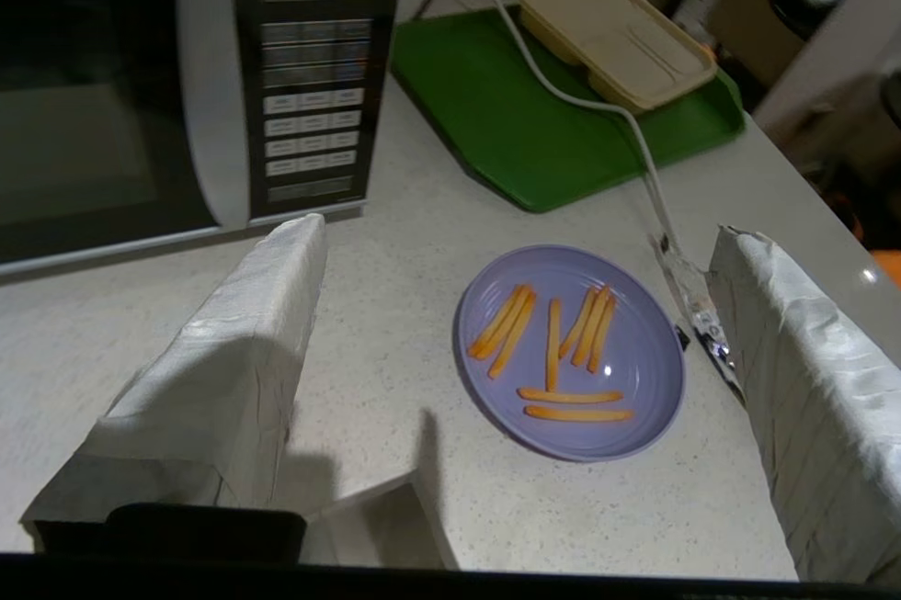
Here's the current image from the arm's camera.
9.7 cm of clearance, enough for the lilac plate at <640, 371>? (yes/no)
No.
What's the distance to the lilac plate at <640, 371> from the camera position? Use centimetres.
Approx. 50.2 cm.
If I'm looking through this camera, how far away is the green tray at <546, 148>? Use centimetres.
Approx. 59.2 cm.
